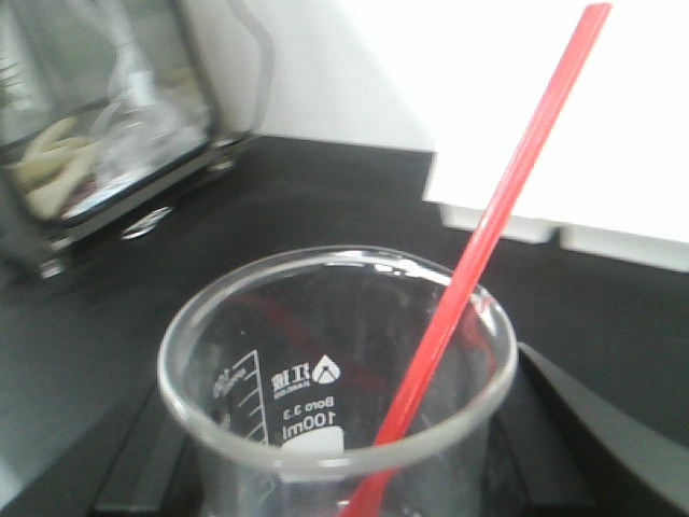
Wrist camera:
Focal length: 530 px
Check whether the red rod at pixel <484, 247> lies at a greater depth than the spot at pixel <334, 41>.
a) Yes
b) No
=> b
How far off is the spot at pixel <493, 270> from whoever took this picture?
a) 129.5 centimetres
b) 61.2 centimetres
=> b
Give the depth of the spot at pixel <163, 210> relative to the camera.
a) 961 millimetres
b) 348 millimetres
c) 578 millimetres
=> a
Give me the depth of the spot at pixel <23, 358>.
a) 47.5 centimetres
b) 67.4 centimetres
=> b
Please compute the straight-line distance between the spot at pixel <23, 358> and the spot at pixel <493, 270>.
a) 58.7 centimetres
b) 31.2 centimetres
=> a
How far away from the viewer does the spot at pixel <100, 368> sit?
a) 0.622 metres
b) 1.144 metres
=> a
